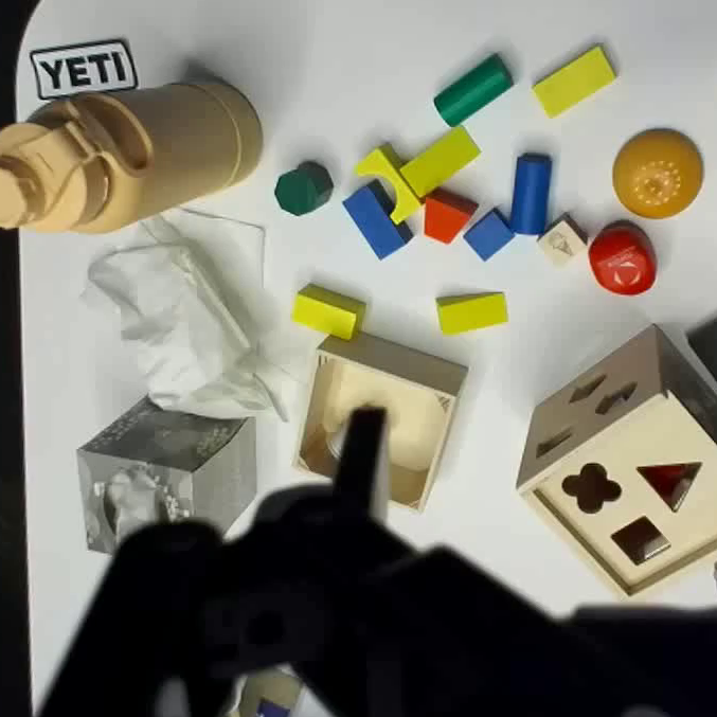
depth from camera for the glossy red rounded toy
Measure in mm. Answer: 625 millimeters.
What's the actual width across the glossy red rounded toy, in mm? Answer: 50 millimeters.
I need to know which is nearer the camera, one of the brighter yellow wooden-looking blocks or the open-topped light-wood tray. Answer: One of the brighter yellow wooden-looking blocks.
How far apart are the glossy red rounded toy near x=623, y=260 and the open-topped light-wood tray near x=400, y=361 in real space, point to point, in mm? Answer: 218 millimeters.
